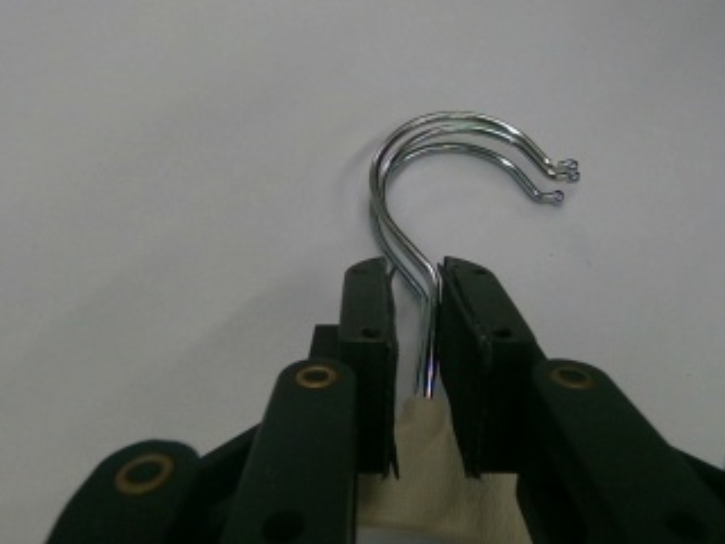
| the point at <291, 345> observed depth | 0.12 m |
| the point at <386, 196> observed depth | 0.14 m |
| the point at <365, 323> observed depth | 0.08 m |
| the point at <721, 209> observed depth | 0.14 m |
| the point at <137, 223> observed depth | 0.13 m |
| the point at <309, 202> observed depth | 0.13 m |
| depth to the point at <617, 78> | 0.16 m |
